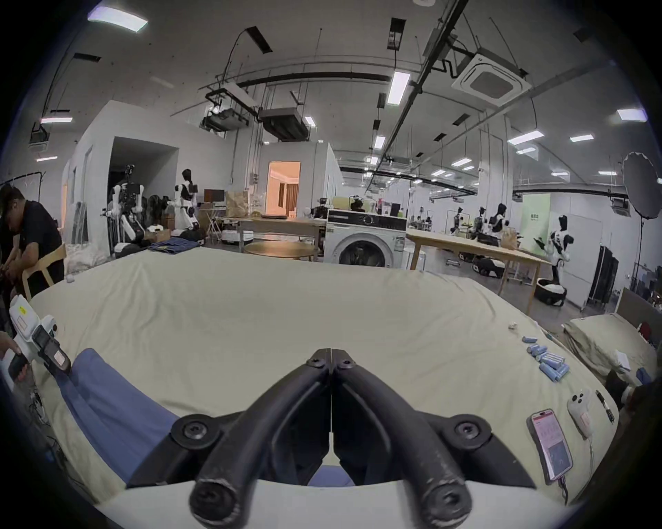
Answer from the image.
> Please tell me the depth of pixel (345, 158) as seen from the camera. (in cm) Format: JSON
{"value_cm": 730}
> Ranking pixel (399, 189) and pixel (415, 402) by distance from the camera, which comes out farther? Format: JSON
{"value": "pixel (399, 189)"}
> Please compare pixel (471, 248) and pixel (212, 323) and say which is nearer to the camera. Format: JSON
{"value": "pixel (212, 323)"}
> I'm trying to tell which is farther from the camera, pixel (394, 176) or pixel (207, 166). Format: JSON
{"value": "pixel (394, 176)"}
